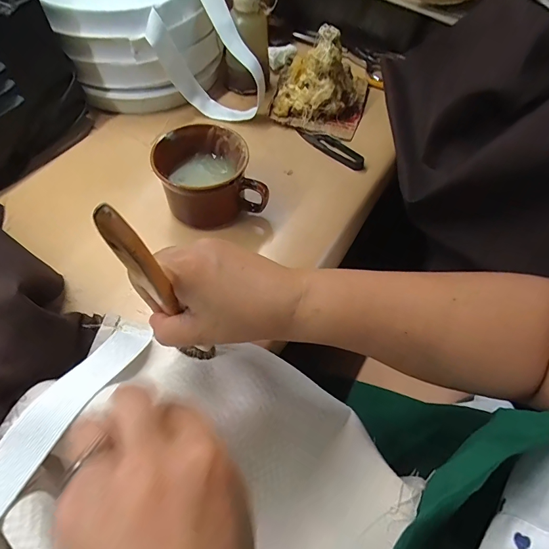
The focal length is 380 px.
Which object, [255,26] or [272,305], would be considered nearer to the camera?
[272,305]

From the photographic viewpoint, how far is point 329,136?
0.457 metres

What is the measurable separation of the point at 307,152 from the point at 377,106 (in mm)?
121

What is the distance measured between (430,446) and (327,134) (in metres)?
0.350

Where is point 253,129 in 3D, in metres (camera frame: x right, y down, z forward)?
(-0.026, -0.175, 0.460)

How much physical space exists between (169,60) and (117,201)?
171 millimetres

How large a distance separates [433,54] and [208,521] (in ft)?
1.668

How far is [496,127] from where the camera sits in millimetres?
385

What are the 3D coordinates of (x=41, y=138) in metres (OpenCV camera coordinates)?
(-0.264, -0.154, 0.433)

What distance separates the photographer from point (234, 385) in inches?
11.27

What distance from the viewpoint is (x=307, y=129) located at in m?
0.461

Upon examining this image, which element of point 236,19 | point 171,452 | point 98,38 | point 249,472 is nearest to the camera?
point 171,452

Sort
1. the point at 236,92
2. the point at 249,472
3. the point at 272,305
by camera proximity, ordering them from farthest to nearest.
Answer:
the point at 236,92 > the point at 249,472 > the point at 272,305

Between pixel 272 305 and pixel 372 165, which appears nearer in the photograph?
pixel 272 305

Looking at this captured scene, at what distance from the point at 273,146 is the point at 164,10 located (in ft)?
0.578

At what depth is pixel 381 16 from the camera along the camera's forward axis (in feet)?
1.649

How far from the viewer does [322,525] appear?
255mm

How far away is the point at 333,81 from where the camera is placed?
44.5cm

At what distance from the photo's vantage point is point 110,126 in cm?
45.2

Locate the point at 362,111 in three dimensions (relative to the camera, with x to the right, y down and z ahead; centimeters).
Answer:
(11.2, -20.5, 48.4)

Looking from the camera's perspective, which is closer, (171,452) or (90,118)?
(171,452)

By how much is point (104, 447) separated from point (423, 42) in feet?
1.901

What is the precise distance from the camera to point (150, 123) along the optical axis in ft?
1.492
